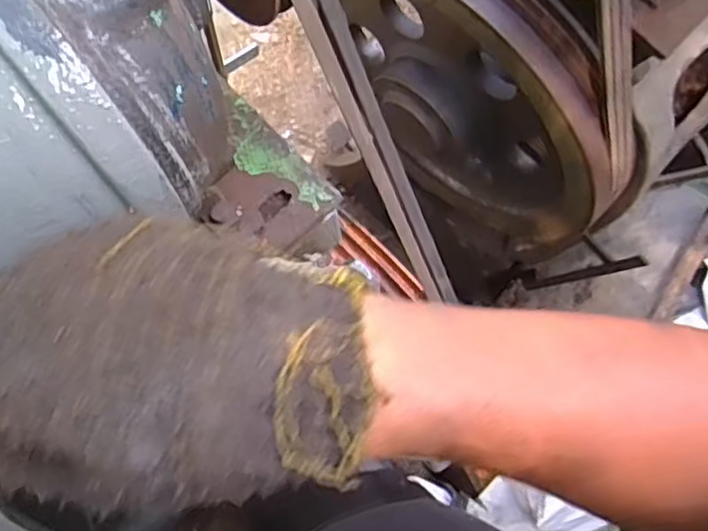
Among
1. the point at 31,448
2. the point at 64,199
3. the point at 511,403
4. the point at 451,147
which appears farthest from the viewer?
the point at 451,147

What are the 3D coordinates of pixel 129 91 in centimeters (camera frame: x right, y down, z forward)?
(-10.0, -7.7, 27.3)

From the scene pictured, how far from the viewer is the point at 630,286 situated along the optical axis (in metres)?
1.99

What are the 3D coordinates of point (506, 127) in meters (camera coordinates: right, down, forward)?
(0.285, -0.267, 1.253)

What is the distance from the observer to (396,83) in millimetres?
1234

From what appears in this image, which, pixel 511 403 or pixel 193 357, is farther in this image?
pixel 511 403

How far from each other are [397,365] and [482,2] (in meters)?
0.87

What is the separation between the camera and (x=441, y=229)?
2.14 meters

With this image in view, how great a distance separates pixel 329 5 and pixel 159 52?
0.15 m

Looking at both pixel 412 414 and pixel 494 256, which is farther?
pixel 494 256

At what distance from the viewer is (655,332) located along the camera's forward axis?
27.9cm

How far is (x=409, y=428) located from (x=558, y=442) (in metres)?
0.06

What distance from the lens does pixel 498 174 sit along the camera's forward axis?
1393 millimetres

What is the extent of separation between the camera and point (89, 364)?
0.600 feet

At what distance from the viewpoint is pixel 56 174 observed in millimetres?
275

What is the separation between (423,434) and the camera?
226mm

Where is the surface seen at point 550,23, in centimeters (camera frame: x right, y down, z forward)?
(28.7, -36.1, 96.0)

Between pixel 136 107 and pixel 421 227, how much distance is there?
33.1 centimetres

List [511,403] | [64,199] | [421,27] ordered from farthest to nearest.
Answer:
[421,27] > [64,199] > [511,403]

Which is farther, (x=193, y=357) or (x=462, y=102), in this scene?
(x=462, y=102)

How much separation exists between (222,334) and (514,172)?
121.8cm

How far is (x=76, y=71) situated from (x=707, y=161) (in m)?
2.08

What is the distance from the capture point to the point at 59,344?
7.16 inches
